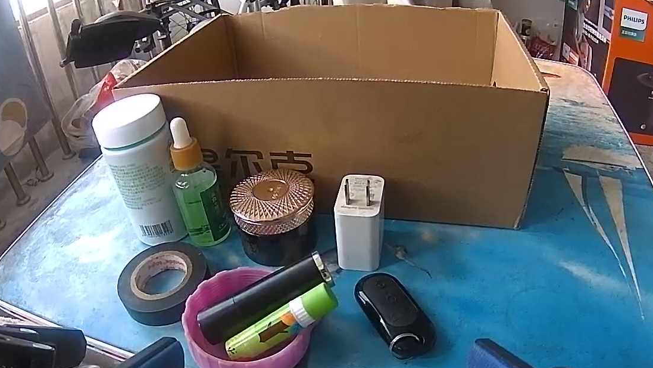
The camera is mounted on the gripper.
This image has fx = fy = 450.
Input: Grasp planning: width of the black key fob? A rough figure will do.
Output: 3 cm
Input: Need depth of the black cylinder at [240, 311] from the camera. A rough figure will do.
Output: 24 cm
